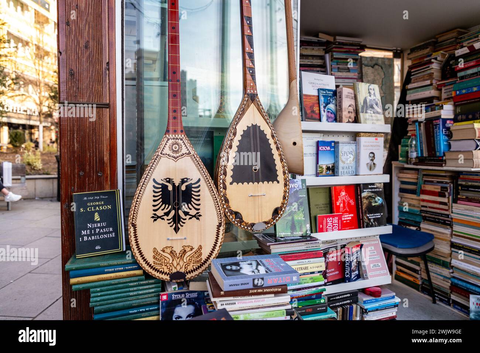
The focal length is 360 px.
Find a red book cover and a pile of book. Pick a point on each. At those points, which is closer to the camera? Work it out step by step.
Red book cover: at (345, 205), depth ≈ 156.5 cm
Pile of book: at (437, 228), depth ≈ 206.2 cm
Depths: 156.5 < 206.2
Closer to the camera: red book cover
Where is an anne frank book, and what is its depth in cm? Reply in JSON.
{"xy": [253, 271], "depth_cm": 96.9}
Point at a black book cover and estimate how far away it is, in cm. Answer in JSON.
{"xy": [98, 223], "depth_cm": 113.4}
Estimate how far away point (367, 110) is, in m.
1.583
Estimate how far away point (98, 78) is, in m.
1.195
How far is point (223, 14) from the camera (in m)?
1.426
